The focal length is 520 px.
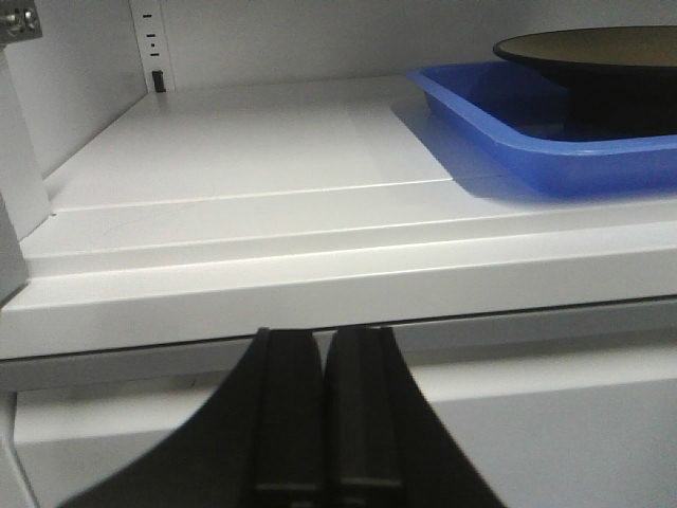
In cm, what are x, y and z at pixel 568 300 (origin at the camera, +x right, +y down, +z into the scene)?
(10.2, 2.9, 22.2)

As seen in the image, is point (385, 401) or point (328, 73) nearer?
point (385, 401)

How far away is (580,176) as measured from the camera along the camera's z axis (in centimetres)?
23.5

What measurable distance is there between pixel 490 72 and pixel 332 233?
0.306 meters

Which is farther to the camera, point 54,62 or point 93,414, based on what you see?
point 54,62

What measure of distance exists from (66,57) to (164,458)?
0.386 m

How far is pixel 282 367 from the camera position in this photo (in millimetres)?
94

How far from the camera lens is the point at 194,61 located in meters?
0.611

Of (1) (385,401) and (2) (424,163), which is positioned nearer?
(1) (385,401)

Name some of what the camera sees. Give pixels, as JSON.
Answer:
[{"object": "tray", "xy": [508, 121]}]

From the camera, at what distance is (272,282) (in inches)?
8.19

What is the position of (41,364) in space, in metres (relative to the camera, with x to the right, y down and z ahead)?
(-0.116, 0.054, 0.214)

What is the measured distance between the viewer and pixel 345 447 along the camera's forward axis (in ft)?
0.241

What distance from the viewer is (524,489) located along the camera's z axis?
26.7 centimetres

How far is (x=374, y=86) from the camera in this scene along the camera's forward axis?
1.840 feet

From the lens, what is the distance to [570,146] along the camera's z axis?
228mm

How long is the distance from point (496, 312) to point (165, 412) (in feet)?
0.502

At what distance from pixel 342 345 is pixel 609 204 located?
18.9 centimetres
